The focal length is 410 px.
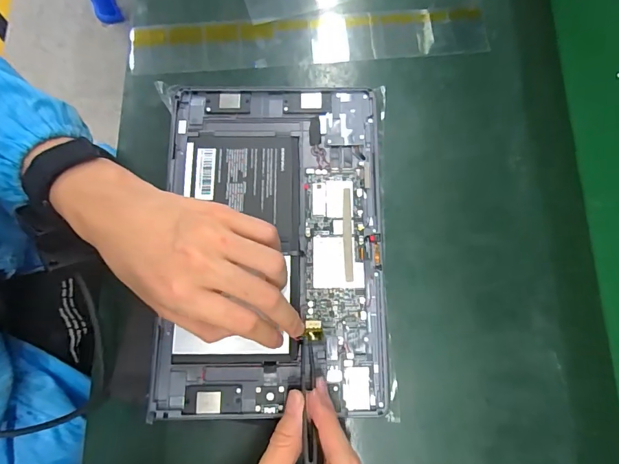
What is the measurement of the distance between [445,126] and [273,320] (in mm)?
217

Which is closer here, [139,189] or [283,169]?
[139,189]

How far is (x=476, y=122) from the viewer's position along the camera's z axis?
0.343 meters

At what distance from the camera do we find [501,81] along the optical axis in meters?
0.352

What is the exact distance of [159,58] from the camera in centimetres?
37.0

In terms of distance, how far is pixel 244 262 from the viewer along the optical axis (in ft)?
0.819

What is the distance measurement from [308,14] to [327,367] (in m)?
0.314

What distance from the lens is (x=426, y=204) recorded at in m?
0.327

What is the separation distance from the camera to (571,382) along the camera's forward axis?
296 mm

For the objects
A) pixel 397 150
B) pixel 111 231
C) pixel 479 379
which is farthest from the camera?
pixel 397 150

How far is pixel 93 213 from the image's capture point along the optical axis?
0.880ft

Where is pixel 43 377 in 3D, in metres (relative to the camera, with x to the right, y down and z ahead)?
(-0.262, 0.144, 0.410)

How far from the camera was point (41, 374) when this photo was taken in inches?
16.09

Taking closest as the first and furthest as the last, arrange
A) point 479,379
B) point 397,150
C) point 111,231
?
point 111,231, point 479,379, point 397,150

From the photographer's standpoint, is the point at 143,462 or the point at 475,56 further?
the point at 475,56

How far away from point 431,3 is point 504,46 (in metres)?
0.079

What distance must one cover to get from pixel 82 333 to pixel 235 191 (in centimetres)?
26.2

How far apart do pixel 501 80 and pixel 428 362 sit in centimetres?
24.9

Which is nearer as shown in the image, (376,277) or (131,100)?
(376,277)

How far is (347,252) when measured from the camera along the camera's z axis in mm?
310

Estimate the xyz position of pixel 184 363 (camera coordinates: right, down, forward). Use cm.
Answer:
(-9.0, 9.5, 29.6)

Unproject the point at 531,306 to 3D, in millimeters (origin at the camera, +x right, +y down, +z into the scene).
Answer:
(170, 57, 305)

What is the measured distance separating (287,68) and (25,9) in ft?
4.689
